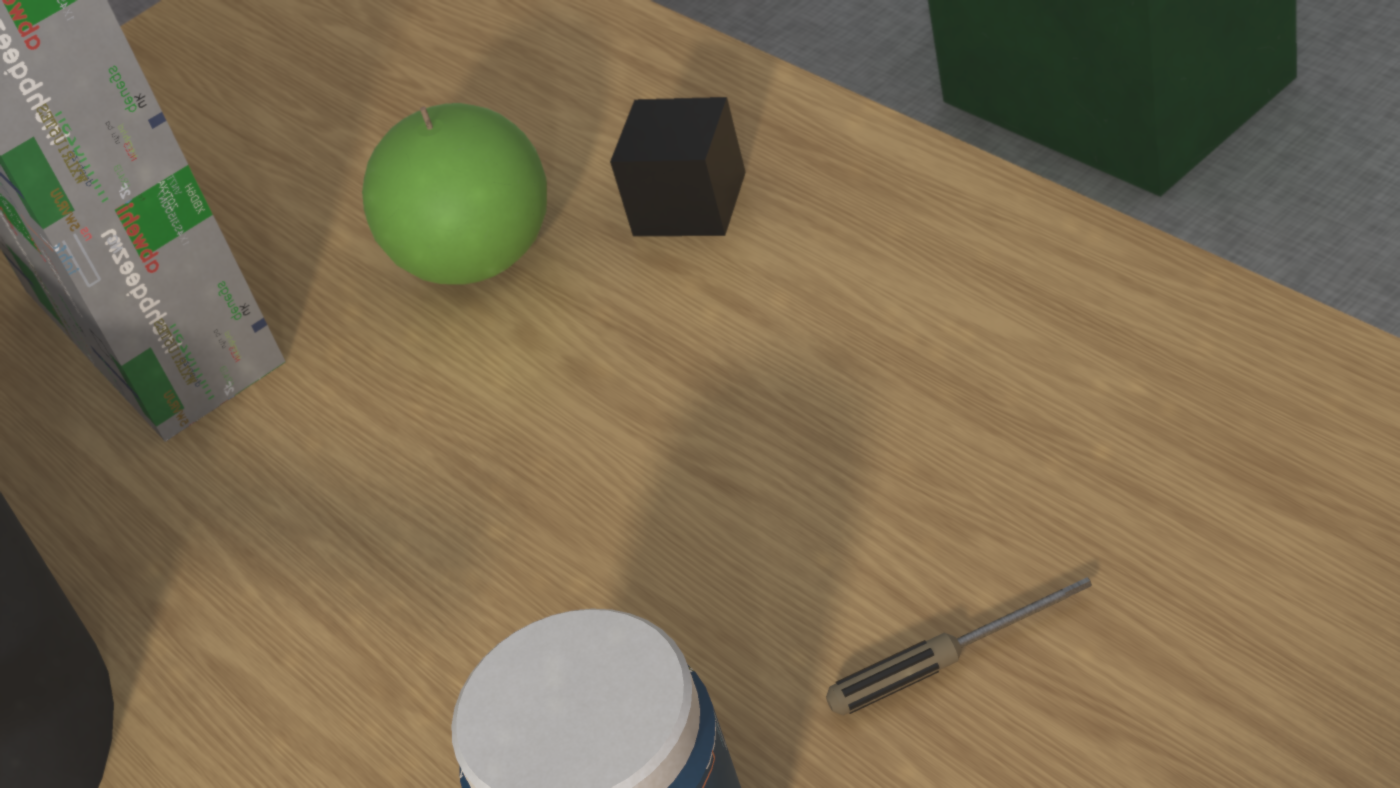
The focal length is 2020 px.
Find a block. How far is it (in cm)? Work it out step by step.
Position in the image: (678, 167)
Opposite edges: (677, 98), (678, 235)
Size in pixels = sqrt((678 - 677)**2 + (235 - 98)**2) = 137 px
Real size ~ 5.9 cm
Depth = focal length * real size / size in pixels = 2020 * 5.9 / 137 = 87.0 cm
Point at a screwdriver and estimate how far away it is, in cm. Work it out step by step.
Position in the image: (925, 659)
Opposite edges: (828, 704), (1090, 581)
Size in pixels = sqrt((1090 - 828)**2 + (704 - 581)**2) = 289 px
Real size ~ 10.0 cm
Depth = focal length * real size / size in pixels = 2020 * 10.0 / 289 = 69.9 cm
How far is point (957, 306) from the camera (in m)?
0.807
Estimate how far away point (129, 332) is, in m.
0.813
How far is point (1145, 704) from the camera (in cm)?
65.7
